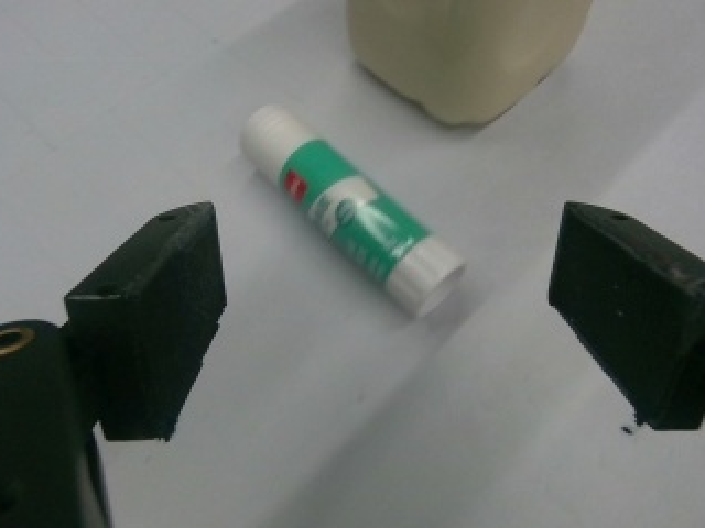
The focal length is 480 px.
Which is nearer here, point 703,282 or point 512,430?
point 703,282

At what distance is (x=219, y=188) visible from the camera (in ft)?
0.65

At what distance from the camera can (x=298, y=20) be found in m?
0.24

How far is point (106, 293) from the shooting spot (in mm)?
72

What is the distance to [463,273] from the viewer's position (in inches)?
6.88

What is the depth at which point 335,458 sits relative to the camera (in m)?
0.15

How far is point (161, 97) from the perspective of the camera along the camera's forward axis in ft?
0.73

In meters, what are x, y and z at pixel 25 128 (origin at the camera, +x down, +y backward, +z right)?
(-0.061, -0.218, -0.148)

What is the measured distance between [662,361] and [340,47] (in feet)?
0.66

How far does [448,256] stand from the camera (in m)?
0.15

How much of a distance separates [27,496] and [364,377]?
4.69 inches

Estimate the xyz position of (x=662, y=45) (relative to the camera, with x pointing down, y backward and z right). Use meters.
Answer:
(-0.102, -0.218, 0.145)

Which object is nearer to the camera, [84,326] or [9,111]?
[84,326]

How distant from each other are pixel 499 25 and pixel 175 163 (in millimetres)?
137

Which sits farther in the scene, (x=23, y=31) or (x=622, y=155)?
(x=23, y=31)

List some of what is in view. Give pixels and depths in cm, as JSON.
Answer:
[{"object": "glue stick", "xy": [355, 207], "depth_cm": 16.2}]

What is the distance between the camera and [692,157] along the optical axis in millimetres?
190

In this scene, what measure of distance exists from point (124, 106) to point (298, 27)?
0.299 feet
